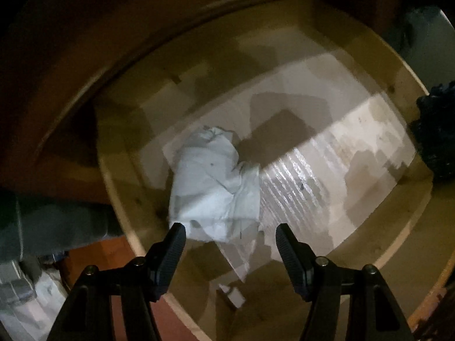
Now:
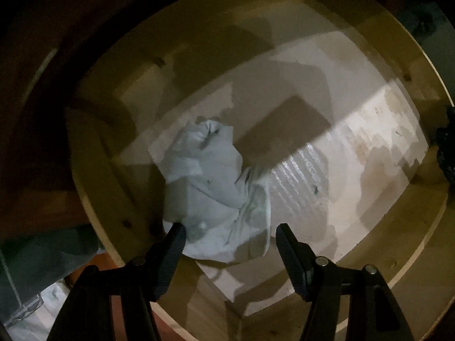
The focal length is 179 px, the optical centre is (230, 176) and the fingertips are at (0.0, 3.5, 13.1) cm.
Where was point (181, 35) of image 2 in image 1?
[193, 58]
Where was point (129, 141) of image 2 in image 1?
[146, 142]
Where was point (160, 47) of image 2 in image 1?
[176, 67]
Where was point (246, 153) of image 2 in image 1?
[242, 153]
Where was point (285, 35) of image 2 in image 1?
[280, 58]
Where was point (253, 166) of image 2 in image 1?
[246, 161]
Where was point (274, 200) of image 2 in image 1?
[264, 193]
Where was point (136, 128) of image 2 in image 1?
[152, 131]
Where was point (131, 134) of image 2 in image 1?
[148, 136]
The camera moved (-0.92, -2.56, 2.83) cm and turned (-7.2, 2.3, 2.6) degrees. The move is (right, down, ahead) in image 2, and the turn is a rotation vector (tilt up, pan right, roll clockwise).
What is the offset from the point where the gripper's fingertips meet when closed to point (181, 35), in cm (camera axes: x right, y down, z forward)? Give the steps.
In image 1: (193, 58)
Lens distortion: too large to triangulate
Depth ≈ 14.0 cm
Right of the camera ≈ -5.2 cm
Down from the camera ≈ -14.9 cm
Offset = (right, down, depth) − fingertips = (-5.2, -14.9, 14.0) − (0.0, 3.5, 13.1) = (-5.2, -18.4, 0.9) cm
Would the fingertips close on that exact spot? no
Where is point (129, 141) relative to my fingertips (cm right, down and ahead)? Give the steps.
In image 1: (146, 142)
Lens distortion: large, but it has little effect on this depth
With the camera's turn undone = (146, 142) rotated by (7.2, -2.3, -2.6) degrees = (132, 121)
Disparity in y = 121 − 141 = -20 px
Pixels from centre = 121 − 176 = -55 px
Depth = (focal length × move down − pixels from centre × move ahead) ÷ disparity = (179 × (-2.56) − (-55) × 2.83) ÷ (-20) = (-458.24 − (-155.65)) ÷ (-20) = -302.59 ÷ (-20) = 15.1 cm
Right of the camera ≈ -9.7 cm
Down from the camera ≈ -3.3 cm
Offset = (right, down, depth) − fingertips = (-9.7, -3.3, 15.1) − (0.0, 3.5, 13.1) = (-9.7, -6.8, 2.0) cm
Would the fingertips close on that exact spot? no
